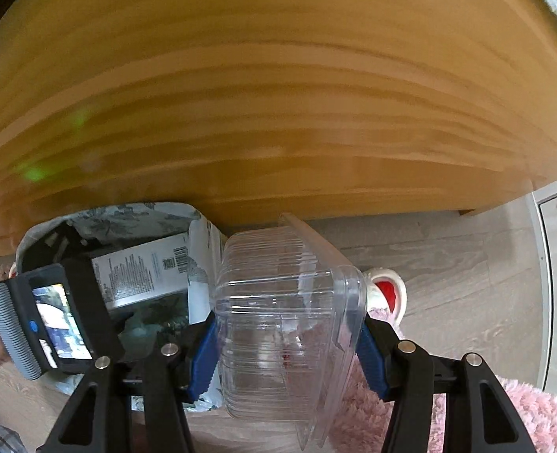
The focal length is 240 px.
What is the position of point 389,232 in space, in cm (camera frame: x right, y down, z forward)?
(21.5, 1.0, 43.9)

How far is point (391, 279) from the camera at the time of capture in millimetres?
388

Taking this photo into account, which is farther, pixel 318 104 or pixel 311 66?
pixel 318 104

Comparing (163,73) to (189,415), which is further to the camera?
(189,415)

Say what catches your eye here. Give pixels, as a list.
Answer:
- carton [144,269]
- wooden furniture panel [290,116]
- bin [200,254]
- pink fluffy rug [526,419]
- clear plastic clamshell container [286,317]

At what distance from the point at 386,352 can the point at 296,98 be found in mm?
117

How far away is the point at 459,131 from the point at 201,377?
21.7 cm

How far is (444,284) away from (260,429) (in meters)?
0.479

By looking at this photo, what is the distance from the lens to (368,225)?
1.420 ft

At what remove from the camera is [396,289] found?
0.389 m

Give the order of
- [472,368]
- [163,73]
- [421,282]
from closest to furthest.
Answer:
[472,368] < [163,73] < [421,282]

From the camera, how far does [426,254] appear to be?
44.4cm

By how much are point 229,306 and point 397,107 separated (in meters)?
0.136

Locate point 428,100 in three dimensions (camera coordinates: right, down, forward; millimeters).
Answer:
(88, -77, 109)

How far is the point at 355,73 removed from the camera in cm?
9.4

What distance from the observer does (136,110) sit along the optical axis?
0.296 feet

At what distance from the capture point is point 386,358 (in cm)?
6.9

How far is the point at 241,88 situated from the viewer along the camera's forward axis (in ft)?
0.315
